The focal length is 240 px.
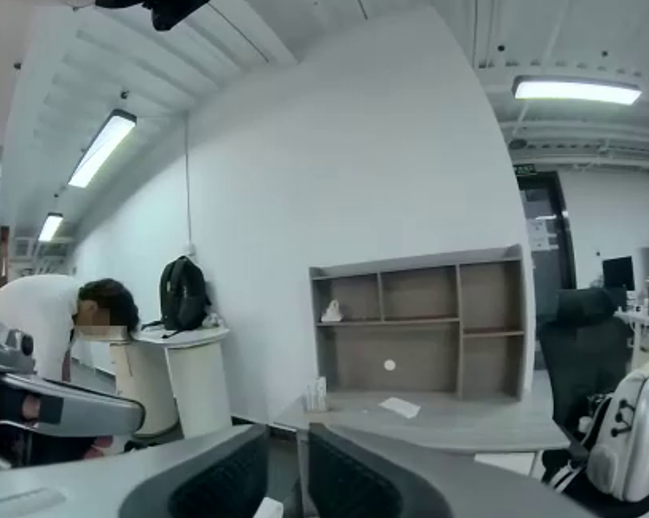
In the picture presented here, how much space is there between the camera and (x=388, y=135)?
116.0cm

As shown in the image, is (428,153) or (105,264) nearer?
(428,153)

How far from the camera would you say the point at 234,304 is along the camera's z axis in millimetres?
1415

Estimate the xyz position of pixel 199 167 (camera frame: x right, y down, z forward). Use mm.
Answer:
(-902, -717, 1641)

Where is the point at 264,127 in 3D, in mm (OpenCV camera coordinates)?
(-351, -839, 1441)

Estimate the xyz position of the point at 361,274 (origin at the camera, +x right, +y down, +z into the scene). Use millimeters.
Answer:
(163, 63, 1048)

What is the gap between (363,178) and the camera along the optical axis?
1.186 metres

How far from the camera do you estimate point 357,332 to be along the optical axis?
112.8cm

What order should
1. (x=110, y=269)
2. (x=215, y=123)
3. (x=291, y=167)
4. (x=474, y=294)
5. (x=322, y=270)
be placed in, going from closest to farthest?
1. (x=474, y=294)
2. (x=322, y=270)
3. (x=291, y=167)
4. (x=215, y=123)
5. (x=110, y=269)

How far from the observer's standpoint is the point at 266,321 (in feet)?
4.337

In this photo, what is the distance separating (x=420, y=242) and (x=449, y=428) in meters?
0.753

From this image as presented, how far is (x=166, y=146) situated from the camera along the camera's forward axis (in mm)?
1863

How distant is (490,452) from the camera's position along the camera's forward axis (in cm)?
51.1

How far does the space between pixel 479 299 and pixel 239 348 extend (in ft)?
4.418

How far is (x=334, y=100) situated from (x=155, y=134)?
71.73 inches

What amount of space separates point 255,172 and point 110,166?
6.981ft

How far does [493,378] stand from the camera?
0.877 meters

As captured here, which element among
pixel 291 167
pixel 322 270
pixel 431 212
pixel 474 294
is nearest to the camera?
pixel 474 294

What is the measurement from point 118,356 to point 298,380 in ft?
4.017

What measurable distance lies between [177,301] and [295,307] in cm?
82.3

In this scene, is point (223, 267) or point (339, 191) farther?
point (223, 267)

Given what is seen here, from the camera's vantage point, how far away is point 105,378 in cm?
215.3

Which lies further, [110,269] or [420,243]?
[110,269]
